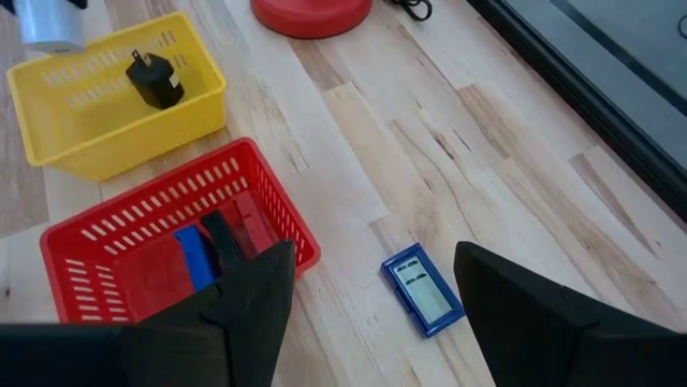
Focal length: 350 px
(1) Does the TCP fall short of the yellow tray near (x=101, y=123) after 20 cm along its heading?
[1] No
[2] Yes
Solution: [2] Yes
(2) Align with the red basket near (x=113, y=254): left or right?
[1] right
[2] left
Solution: [2] left
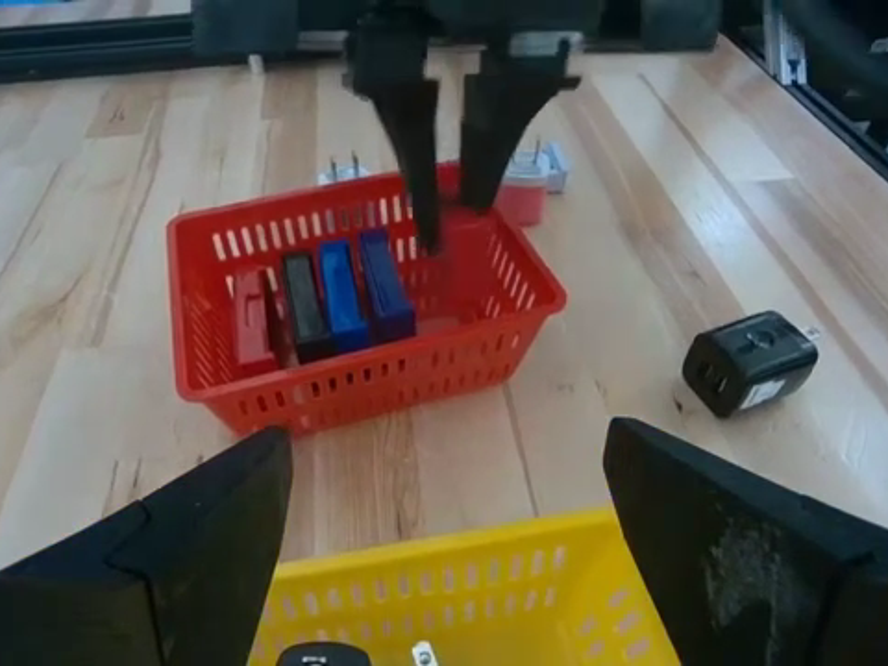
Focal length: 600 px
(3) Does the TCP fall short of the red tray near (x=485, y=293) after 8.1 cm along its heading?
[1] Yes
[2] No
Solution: [1] Yes
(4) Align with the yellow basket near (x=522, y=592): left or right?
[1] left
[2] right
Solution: [2] right
